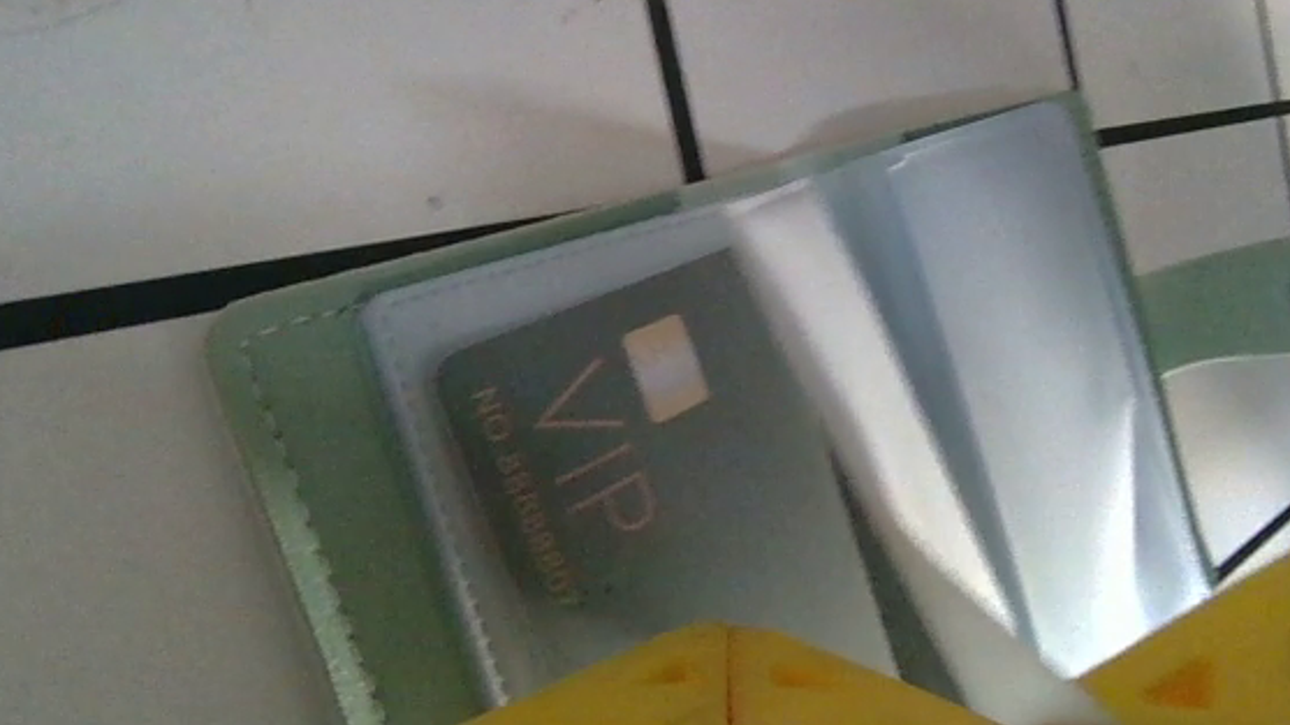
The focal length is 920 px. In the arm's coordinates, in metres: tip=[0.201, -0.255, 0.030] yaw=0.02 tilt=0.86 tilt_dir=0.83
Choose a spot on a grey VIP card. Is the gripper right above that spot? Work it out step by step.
Grey VIP card: pixel (640, 475)
Where the gripper would land: (610, 643)
Error right in the picture ~ -0.003 m
Error up in the picture ~ 0.020 m
Picture right, in the arm's axes = (cos(yaw), sin(yaw)) = (cos(0.02), sin(0.02)) = (1.000, 0.020)
Picture up, in the arm's axes = (-sin(yaw), cos(yaw)) = (-0.020, 1.000)
Move = error right * picture right + error up * picture up = -0.003 * (1.000, 0.020) + 0.020 * (-0.020, 1.000) = (-0.003, 0.020) m
New position = tip + move = (0.201, -0.255) + (-0.003, 0.020) = (0.198, -0.235) m
Length of the move = sqrt((-0.003)**2 + 0.020**2) = 0.02022 m
Lined up (within 0.02 m)? 0.02022 >= 0.02, so no
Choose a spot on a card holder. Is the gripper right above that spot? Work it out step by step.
Card holder: pixel (304, 475)
Where the gripper would land: (610, 643)
Error right in the picture ~ -0.036 m
Error up in the picture ~ 0.021 m
Picture right, in the arm's axes = (cos(yaw), sin(yaw)) = (cos(0.02), sin(0.02)) = (1.000, 0.020)
Picture up, in the arm's axes = (-sin(yaw), cos(yaw)) = (-0.020, 1.000)
Move = error right * picture right + error up * picture up = -0.036 * (1.000, 0.020) + 0.021 * (-0.020, 1.000) = (-0.036, 0.020) m
New position = tip + move = (0.201, -0.255) + (-0.036, 0.020) = (0.165, -0.235) m
Length of the move = sqrt((-0.036)**2 + 0.020**2) = 0.041 m
Lined up (within 0.02 m)? 0.041 >= 0.02, so no
